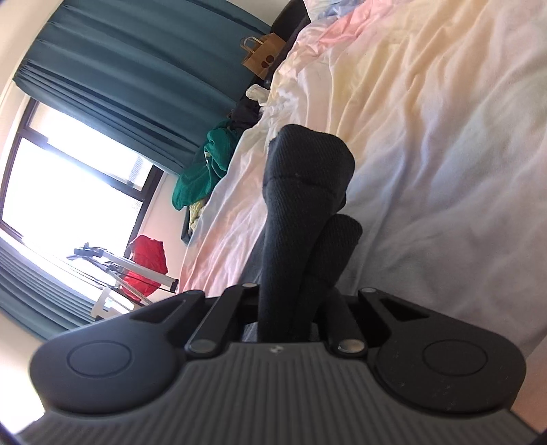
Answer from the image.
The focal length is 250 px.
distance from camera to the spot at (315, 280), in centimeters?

7.7 cm

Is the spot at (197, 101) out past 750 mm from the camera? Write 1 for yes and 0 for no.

1

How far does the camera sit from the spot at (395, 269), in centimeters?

16.2 cm

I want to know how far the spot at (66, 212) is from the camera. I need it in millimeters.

1527 mm

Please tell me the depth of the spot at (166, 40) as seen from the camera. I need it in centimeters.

136.7 cm

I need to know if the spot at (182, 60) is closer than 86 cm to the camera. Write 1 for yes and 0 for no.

0

